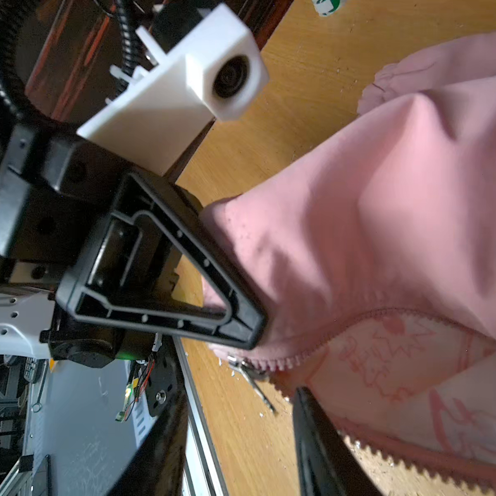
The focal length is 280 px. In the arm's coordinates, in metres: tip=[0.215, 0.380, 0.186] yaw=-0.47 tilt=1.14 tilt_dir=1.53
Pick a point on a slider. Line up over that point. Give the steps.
Slider: at (237, 364)
Where the gripper would land: (232, 404)
Offset right in the image ≈ -0.007 m
Offset up in the image ≈ 0.013 m
Image right, in the arm's axes = (cos(yaw), sin(yaw)) = (cos(-0.47), sin(-0.47)) = (0.892, -0.453)
Image up, in the arm's axes = (-sin(yaw), cos(yaw)) = (0.453, 0.892)
Move = offset right × image right + offset up × image up = -0.007 × (0.892, -0.453) + 0.013 × (0.453, 0.892) = (0.000, 0.015) m
Goal = tip + move = (0.215, 0.380) + (0.000, 0.015) = (0.215, 0.395) m
Distance to move = √(0.000² + 0.015²) = 0.015 m
Lined up before the move (within 0.02 m)? 0.015 < 0.02, so yes
